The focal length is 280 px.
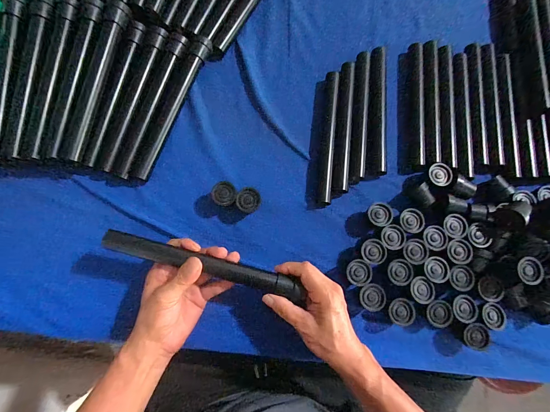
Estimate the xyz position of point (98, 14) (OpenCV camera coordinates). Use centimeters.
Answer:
(-26.3, -28.6, 42.1)

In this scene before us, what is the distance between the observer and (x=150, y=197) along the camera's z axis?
424 mm

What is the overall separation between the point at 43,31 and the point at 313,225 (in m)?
0.488

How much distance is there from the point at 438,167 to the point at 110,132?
1.616 ft

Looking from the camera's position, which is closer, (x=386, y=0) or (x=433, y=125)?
(x=433, y=125)

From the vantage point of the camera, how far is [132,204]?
0.420 m

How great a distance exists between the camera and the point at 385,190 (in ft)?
1.429

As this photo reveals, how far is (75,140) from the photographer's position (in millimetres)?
396

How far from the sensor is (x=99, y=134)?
1.359ft

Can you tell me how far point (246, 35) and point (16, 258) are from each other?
19.43 inches

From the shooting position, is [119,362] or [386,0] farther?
[386,0]

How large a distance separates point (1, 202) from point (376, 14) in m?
0.676

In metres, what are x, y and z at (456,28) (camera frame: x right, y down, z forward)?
(0.315, -0.309, 0.489)

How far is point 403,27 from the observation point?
19.72 inches

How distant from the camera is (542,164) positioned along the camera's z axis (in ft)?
1.427

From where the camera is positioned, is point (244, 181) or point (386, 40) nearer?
point (244, 181)

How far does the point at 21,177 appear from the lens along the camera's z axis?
0.402 metres

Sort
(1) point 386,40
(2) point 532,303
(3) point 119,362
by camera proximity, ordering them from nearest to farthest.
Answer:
(3) point 119,362 → (2) point 532,303 → (1) point 386,40

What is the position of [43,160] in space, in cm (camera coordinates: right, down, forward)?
(-32.3, -6.4, 39.3)

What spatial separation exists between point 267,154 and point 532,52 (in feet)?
1.503

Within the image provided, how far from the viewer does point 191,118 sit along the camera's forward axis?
444mm

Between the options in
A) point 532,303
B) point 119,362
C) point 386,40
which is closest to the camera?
point 119,362

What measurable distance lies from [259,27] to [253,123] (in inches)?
7.12
